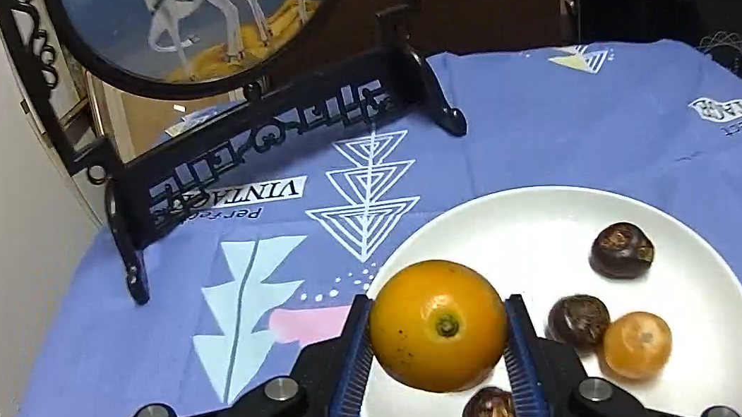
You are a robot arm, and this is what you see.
If this photo were printed on thin paper and viewed from the front, which side would the white plate at (527,238) be on, right or left?
Right
Would the round orange fruit at (436,321) lead if the round orange fruit at (436,321) and the dark brown fruit at (620,250) got reeled in toward the camera together?
Yes
Scanning the photo from left to right, which object comes up first: the dark brown fruit at (620,250) or the round orange fruit at (436,321)?
The round orange fruit
